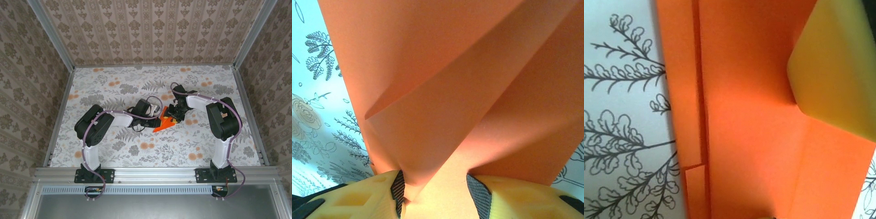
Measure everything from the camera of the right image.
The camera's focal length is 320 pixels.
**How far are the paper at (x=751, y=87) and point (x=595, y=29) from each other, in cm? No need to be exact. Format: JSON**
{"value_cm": 4}

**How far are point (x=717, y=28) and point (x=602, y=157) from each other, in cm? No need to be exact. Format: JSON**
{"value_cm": 4}

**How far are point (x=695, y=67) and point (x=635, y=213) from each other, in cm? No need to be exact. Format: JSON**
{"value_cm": 4}

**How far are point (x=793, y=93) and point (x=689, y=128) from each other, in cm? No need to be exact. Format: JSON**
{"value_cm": 3}

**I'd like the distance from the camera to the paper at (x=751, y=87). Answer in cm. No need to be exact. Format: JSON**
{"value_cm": 9}

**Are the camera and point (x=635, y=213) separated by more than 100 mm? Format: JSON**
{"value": false}

